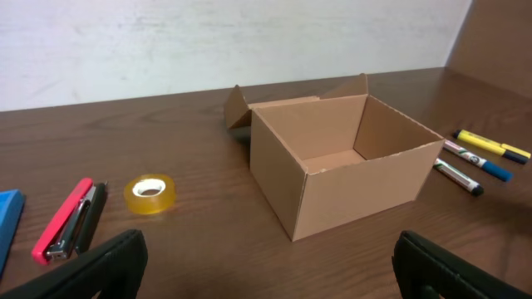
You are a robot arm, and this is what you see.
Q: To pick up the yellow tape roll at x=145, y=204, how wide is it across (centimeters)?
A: 5.6 centimeters
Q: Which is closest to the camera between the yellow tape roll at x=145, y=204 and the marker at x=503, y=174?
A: That would be the yellow tape roll.
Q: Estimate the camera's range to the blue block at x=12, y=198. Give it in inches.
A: It's roughly 11.4 inches from the lens.
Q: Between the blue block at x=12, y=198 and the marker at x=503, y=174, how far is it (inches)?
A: About 25.8 inches apart.
